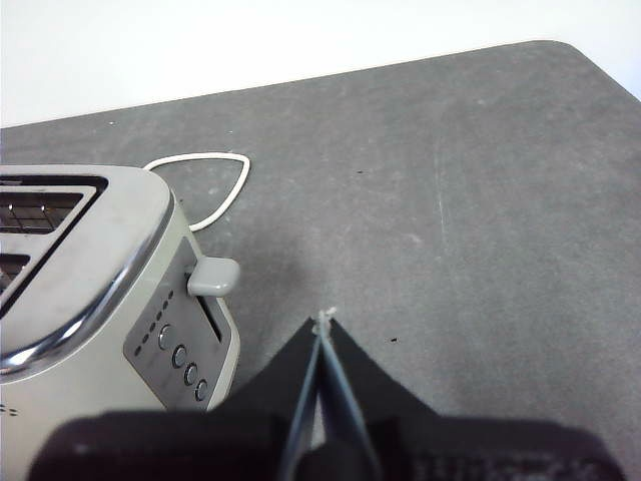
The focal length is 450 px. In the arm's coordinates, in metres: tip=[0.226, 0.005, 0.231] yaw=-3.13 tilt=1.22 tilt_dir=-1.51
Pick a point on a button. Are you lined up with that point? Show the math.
Button: pixel (179, 357)
Going straight down, the gripper lands: below the picture
Error right in the picture ≈ -0.105 m
Error up in the picture ≈ 0.076 m
Picture right, in the arm's axes = (cos(yaw), sin(yaw)) = (cos(-3.13), sin(-3.13)) = (-1.000, -0.012)
Picture up, in the arm's axes = (-sin(yaw), cos(yaw)) = (0.012, -1.000)
Move = error right * picture right + error up * picture up = -0.105 * (-1.000, -0.012) + 0.076 * (0.012, -1.000) = (0.106, -0.075) m
New position = tip + move = (0.226, 0.005) + (0.106, -0.075) = (0.332, -0.070) m
Length of the move = sqrt(0.106^2 + (-0.075)^2) = 0.130 m
Lined up (within 0.02 m)? 0.130 >= 0.02, so no
